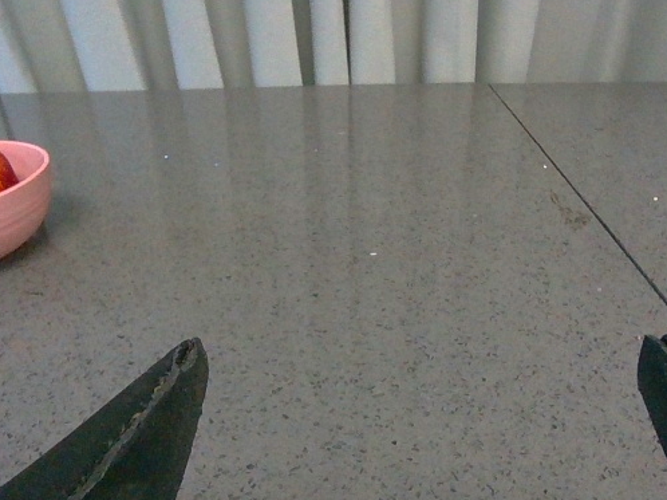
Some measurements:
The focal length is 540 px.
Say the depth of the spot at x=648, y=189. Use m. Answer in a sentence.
The distance between the lens and the spot at x=648, y=189 is 0.421 m.
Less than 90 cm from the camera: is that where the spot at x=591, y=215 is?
yes
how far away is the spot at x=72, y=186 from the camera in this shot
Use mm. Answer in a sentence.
Relative to the camera, the spot at x=72, y=186 sits at a depth of 472 mm.
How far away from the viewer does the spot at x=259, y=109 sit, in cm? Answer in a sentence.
In this image, the depth of the spot at x=259, y=109 is roughly 63.5 cm.
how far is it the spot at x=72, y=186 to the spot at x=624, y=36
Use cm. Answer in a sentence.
The segment joining the spot at x=72, y=186 and the spot at x=624, y=36 has a length of 71.0 cm.
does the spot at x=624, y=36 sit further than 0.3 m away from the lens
yes
